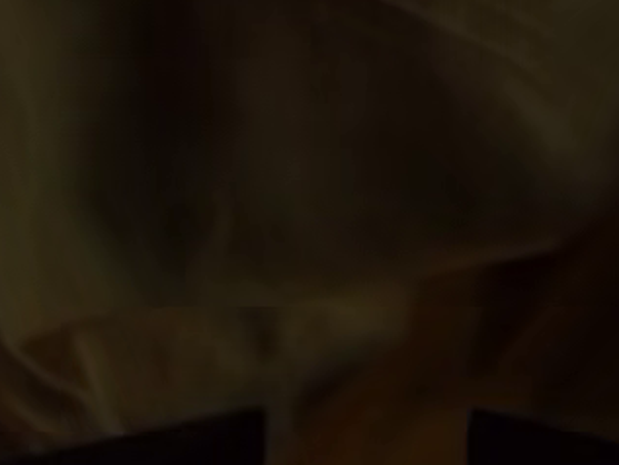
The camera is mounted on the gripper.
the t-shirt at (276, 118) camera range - 8.0 centimetres
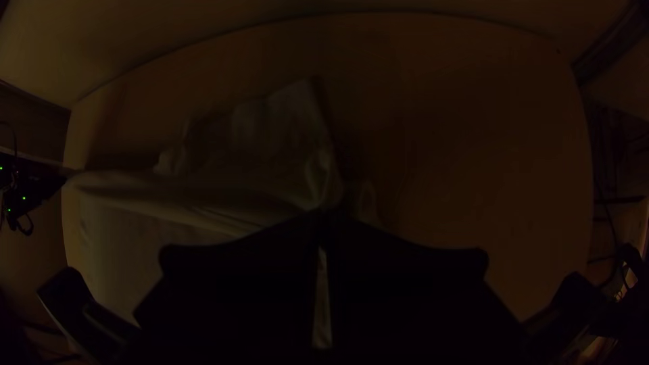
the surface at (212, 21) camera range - 25.6 centimetres
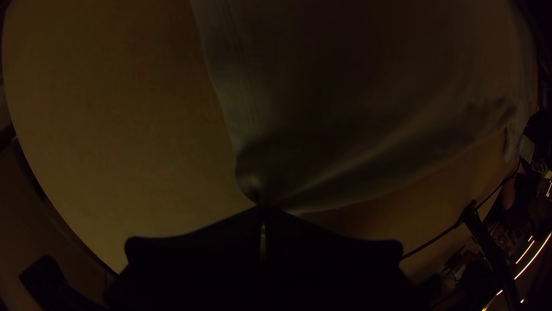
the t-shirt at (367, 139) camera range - 10.7 centimetres
